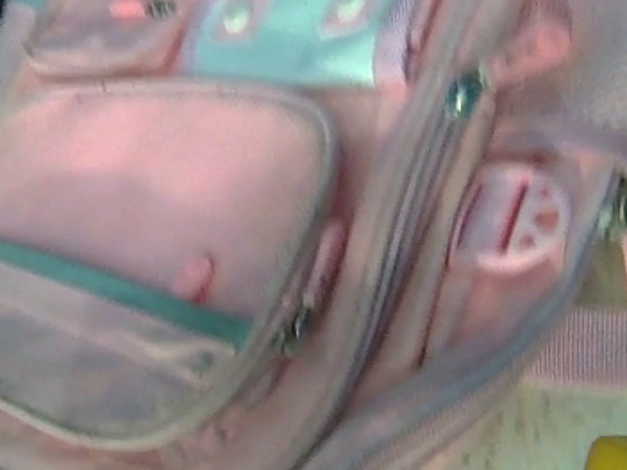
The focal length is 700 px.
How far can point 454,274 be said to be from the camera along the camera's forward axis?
0.225 meters

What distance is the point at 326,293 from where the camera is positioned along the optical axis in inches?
9.04

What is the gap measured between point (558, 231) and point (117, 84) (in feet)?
0.665

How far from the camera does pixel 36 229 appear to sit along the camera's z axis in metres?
0.301

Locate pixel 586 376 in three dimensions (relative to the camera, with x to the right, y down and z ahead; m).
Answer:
(0.082, 0.042, 0.224)

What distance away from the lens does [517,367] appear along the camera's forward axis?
0.647ft

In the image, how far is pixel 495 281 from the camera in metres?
0.217

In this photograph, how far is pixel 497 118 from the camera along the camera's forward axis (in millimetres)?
230

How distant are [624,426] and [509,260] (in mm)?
59

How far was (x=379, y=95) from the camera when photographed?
24.8 cm

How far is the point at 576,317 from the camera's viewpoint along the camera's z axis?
233mm

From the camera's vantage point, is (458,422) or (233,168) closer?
(458,422)

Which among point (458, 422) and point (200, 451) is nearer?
point (458, 422)

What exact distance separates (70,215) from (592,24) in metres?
0.210

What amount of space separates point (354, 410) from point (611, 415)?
0.244ft

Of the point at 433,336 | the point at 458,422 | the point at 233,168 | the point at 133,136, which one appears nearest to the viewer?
the point at 458,422

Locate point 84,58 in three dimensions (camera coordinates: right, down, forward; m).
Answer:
(-0.116, -0.090, 0.341)

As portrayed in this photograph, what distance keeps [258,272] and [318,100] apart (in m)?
0.071

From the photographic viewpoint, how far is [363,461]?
19.1cm

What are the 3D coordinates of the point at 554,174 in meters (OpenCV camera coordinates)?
(0.068, -0.017, 0.209)

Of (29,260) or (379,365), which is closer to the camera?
(379,365)

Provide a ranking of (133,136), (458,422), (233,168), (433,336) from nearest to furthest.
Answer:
(458,422), (433,336), (233,168), (133,136)

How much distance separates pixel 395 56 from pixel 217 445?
0.471ft
